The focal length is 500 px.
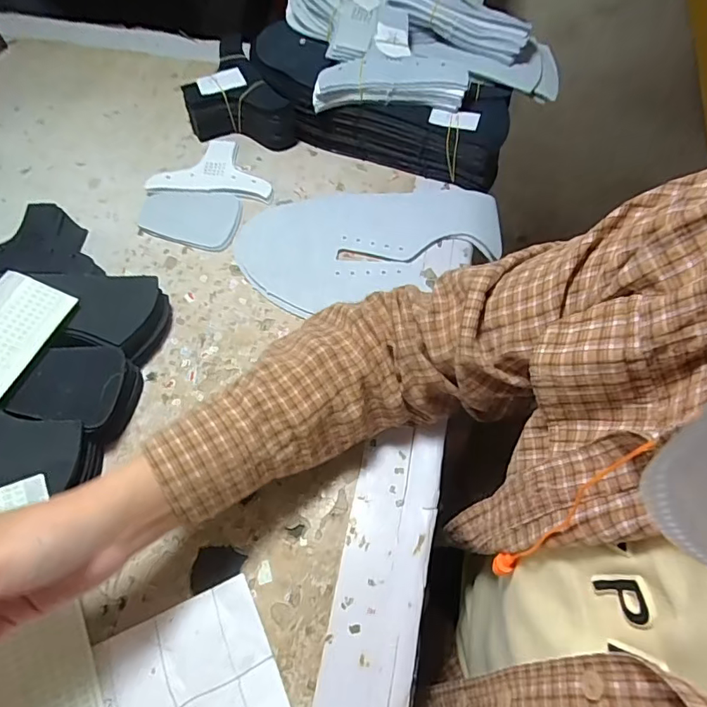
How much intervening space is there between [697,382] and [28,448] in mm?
404

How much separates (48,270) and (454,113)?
1.307ft

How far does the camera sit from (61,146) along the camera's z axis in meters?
0.543

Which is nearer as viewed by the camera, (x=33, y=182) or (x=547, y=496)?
(x=547, y=496)

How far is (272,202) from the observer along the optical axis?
1.665 ft

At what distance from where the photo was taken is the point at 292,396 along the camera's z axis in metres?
0.317

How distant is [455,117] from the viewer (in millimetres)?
483

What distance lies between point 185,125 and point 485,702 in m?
0.587

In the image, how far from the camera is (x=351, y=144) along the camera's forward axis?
0.524m

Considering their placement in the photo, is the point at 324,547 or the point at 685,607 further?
the point at 324,547

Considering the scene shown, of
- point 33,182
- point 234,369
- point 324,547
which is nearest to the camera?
point 324,547

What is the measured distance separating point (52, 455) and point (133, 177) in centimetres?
31.0

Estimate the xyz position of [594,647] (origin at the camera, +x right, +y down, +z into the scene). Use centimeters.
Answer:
(10.9, 13.3, 22.4)

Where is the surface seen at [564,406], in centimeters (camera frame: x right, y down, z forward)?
(10.4, 2.6, 24.4)

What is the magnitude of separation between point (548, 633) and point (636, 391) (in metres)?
0.127

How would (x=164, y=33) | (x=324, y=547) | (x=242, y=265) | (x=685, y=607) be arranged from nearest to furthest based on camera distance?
(x=685, y=607), (x=324, y=547), (x=242, y=265), (x=164, y=33)

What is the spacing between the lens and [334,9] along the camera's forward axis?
0.517m

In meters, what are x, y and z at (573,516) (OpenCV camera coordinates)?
(0.100, 0.074, 0.226)

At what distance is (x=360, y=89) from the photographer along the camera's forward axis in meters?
0.476

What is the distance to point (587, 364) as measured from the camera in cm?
22.4

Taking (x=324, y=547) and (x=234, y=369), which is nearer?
(x=324, y=547)

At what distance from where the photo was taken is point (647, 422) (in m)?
0.220

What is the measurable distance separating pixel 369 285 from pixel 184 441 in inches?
9.20
